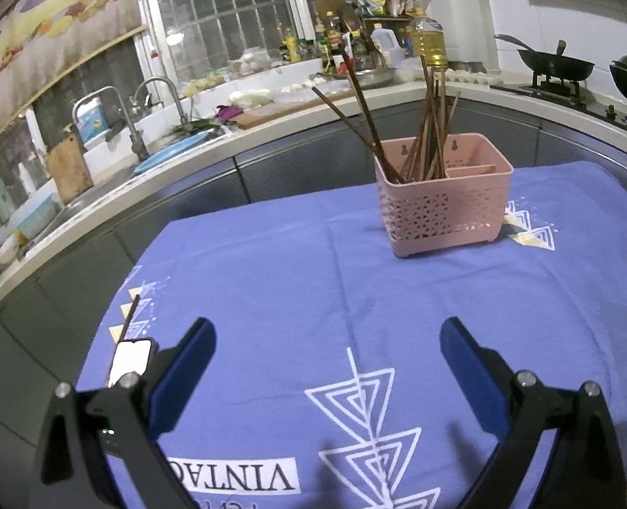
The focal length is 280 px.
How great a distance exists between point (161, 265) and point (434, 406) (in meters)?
0.47

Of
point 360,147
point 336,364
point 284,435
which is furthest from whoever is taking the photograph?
point 360,147

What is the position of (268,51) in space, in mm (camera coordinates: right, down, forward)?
(-223, -936, 1006)

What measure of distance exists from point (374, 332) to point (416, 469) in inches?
5.64

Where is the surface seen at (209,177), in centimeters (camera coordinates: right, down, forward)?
(-26.8, -19.5, 65.1)

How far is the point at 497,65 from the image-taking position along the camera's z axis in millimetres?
857

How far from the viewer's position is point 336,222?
1.381 feet

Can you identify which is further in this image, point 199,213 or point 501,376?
point 199,213

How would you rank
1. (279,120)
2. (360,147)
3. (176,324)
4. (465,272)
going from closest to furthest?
(465,272) → (176,324) → (279,120) → (360,147)

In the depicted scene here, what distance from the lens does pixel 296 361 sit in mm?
260

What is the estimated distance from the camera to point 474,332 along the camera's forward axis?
0.23 meters

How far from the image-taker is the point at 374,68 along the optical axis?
3.253 feet

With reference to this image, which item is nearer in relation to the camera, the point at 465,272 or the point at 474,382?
the point at 474,382

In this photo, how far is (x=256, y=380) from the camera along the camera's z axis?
0.827 ft

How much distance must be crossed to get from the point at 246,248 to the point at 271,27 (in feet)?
4.34

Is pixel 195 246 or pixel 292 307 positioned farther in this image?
pixel 195 246

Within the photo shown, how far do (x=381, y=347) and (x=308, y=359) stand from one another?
2.86 inches

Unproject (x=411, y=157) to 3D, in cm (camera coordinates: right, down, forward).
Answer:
(12.7, -12.7, 32.8)

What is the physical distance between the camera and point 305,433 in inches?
8.07

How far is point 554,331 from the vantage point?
19.8 cm

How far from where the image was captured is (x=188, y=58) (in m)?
0.96

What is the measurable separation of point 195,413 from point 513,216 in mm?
497

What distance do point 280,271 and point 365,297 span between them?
124mm
